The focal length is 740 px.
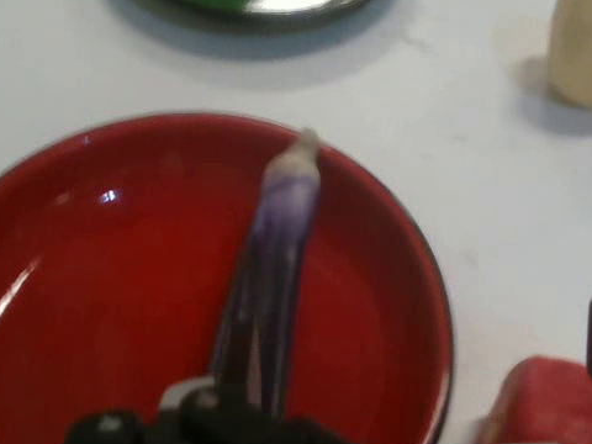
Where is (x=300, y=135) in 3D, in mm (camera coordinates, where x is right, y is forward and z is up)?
(2, 399, 47)

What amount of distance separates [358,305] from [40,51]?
26.8 centimetres

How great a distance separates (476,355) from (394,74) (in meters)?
0.20

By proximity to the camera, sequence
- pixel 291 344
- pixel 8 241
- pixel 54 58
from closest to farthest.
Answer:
pixel 291 344 → pixel 8 241 → pixel 54 58

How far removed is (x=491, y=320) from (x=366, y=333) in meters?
0.07

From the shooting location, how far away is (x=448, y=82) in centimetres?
48.1

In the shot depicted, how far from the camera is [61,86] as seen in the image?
46.1 cm

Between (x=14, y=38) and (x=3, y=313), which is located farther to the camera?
(x=14, y=38)

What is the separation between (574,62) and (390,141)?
0.377 feet

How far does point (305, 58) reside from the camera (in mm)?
488

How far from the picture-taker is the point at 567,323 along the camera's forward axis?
1.250 feet

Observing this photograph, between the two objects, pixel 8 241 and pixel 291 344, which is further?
pixel 8 241

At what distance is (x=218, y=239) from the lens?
0.40m

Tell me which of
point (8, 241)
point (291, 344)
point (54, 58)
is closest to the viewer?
point (291, 344)

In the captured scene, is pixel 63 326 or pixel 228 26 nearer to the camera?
pixel 63 326

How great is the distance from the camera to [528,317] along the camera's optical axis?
1.253 ft

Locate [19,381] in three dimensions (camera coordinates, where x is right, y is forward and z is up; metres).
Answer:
(-0.128, 0.347, -0.074)

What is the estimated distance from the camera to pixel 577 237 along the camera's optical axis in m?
0.41

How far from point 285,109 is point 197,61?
70mm

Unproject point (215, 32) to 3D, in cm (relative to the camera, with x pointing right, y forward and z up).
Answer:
(-5.4, 49.8, 12.7)

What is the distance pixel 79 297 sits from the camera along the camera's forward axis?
374 mm

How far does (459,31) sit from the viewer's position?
51.1 centimetres

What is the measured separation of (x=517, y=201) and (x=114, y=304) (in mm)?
228
